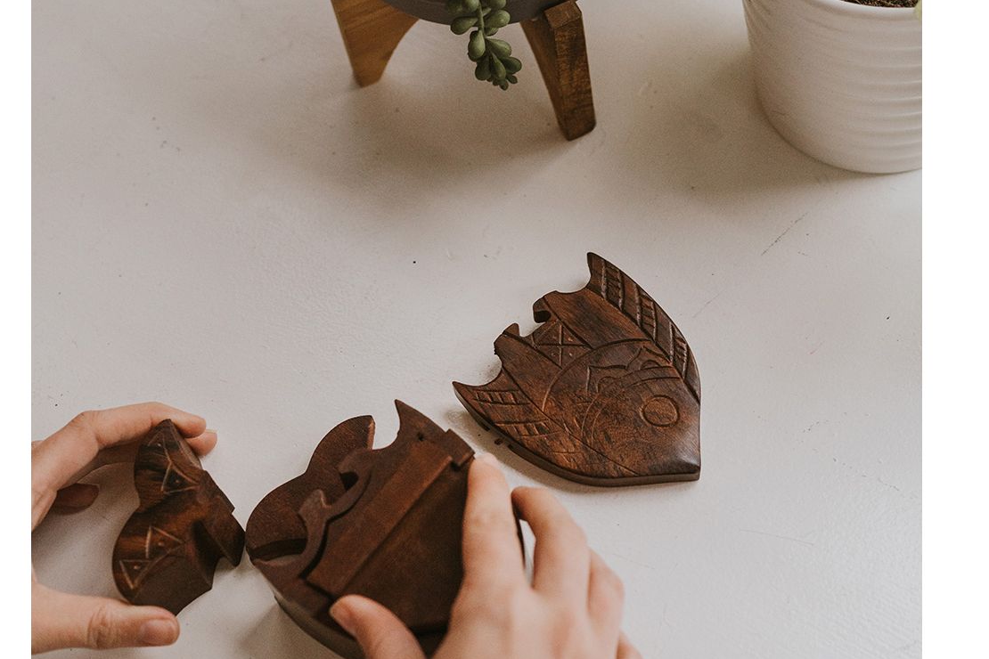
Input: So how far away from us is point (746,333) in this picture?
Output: Around 68.2 cm
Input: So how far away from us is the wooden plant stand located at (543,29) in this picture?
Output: Around 69.6 cm
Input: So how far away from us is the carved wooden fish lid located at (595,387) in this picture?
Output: Around 66.1 cm
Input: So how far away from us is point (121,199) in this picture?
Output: Around 75.4 cm
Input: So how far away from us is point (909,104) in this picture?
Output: Around 67.3 cm
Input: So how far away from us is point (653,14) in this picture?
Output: Around 78.4 cm
